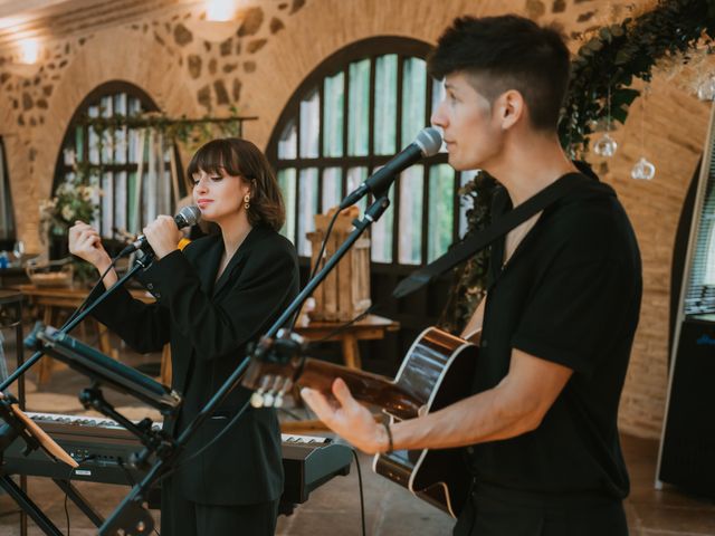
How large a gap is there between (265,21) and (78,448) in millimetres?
5659

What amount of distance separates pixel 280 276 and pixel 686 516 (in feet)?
8.81

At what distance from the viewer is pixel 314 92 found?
745cm

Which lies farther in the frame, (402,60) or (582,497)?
(402,60)

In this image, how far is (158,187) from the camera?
306 inches

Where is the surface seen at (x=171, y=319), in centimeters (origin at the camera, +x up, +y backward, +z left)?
(-14, -228, 49)

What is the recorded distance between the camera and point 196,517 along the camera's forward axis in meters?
2.09

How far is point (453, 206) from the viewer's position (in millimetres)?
6480

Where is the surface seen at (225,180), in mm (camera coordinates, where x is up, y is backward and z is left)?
(226, -2223, 342)

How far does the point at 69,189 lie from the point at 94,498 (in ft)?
14.6

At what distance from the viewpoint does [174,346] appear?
2170 mm

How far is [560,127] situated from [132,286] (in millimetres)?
5198

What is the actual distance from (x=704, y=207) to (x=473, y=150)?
3127mm

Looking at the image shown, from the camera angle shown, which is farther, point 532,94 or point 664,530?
point 664,530

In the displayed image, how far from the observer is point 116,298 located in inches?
87.7

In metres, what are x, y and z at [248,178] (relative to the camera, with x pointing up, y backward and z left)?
(0.24, -2.26, 0.29)

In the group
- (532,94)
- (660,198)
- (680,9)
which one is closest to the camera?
(532,94)

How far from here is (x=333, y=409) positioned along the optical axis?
133cm

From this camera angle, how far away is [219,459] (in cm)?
203

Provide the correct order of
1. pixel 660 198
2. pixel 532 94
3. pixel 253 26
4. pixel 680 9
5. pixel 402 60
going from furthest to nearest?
pixel 253 26 > pixel 402 60 > pixel 660 198 > pixel 680 9 > pixel 532 94

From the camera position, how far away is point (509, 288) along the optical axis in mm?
1372

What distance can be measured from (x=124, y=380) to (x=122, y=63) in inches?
339

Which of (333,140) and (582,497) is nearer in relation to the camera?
(582,497)
